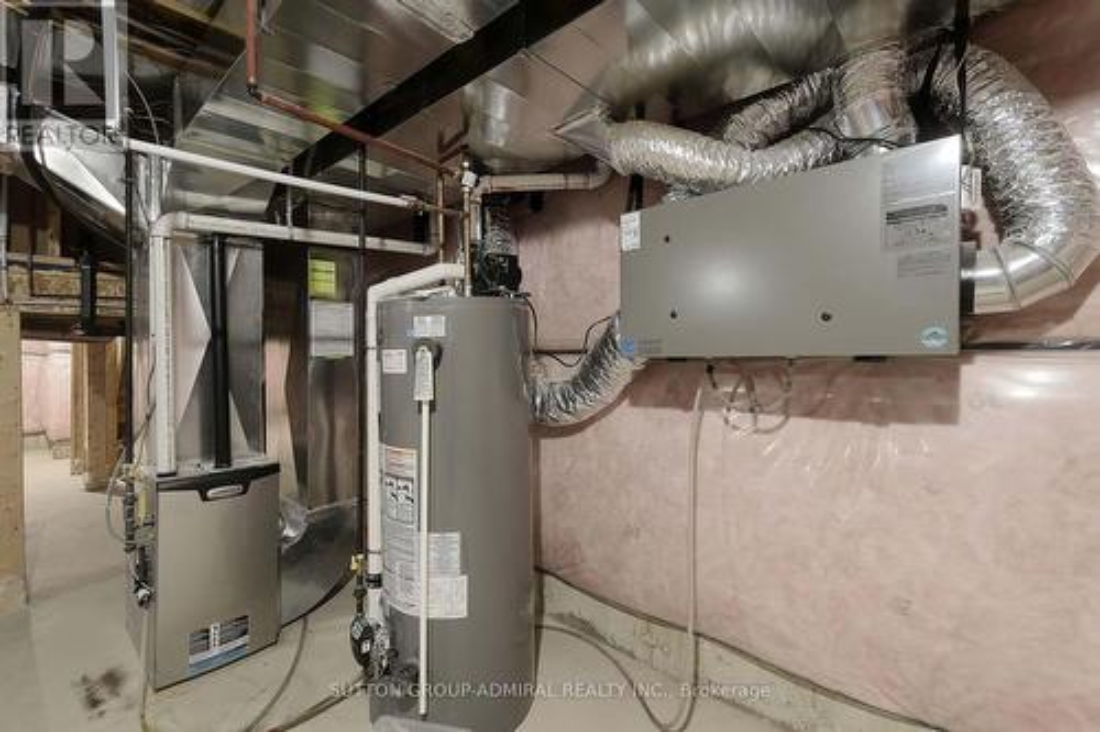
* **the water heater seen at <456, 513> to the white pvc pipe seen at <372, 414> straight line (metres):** 0.47
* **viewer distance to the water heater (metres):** 1.92
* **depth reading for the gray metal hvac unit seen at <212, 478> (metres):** 2.39
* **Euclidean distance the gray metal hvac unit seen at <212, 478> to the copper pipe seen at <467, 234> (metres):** 1.44
